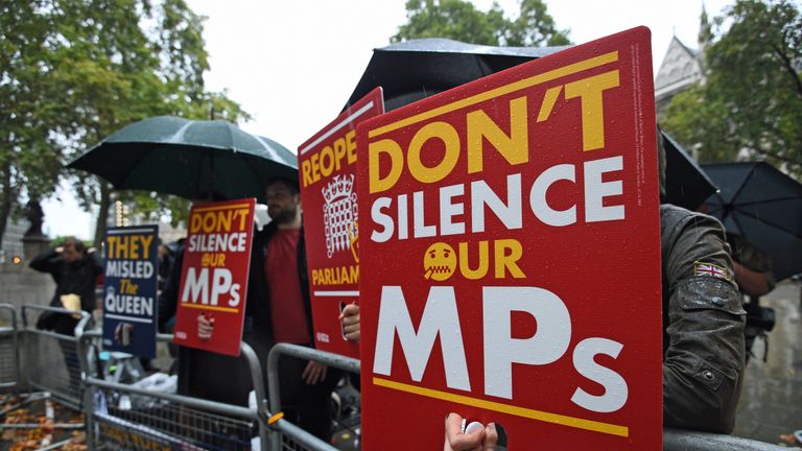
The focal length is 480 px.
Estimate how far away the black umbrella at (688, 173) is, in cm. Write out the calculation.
Opposite edges: (661, 132), (717, 192)
Physical size ≈ 39.7 cm
Size in pixels = √((717 - 661)² + (192 - 132)²) = 82 px
Depth = focal length · physical size / size in pixels = 480 · 39.7 / 82 = 232.4 cm
